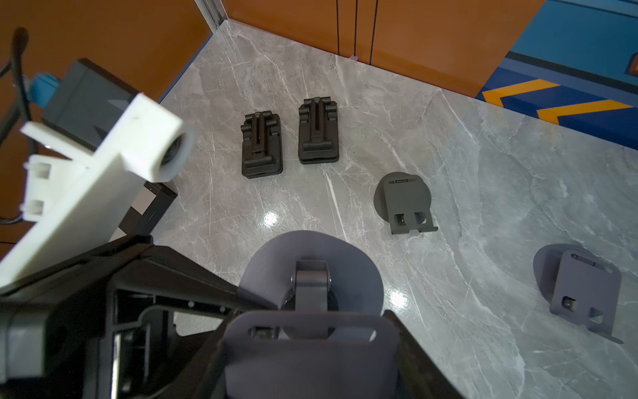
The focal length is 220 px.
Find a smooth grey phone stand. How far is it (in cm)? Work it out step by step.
Pixel: (402, 193)
Edge pixels: (396, 172), (409, 232)
Apparent size = √((409 - 396)² + (232 - 172)²) = 61 px
Physical size ≈ 8.9 cm
Depth = focal length · physical size / apparent size = 220 · 8.9 / 61 = 32.1 cm
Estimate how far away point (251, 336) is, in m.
0.072
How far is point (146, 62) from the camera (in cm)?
48.7
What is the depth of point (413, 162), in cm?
37.1
